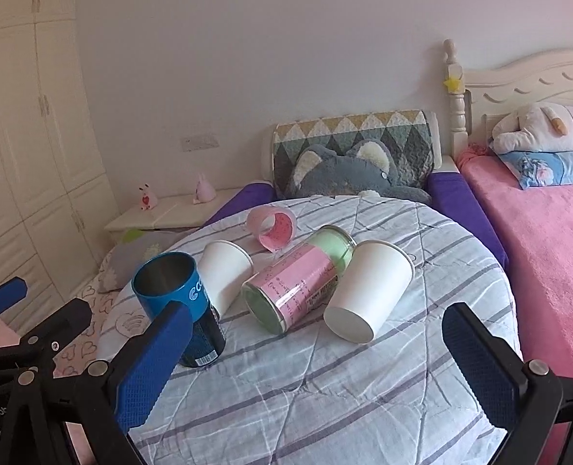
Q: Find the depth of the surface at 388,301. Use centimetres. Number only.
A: 25.4
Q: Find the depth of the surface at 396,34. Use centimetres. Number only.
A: 97.6
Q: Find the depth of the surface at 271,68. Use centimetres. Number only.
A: 122.0
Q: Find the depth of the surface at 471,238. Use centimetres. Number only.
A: 37.0
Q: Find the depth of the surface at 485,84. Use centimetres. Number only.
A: 91.8
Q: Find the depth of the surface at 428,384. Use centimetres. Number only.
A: 20.0
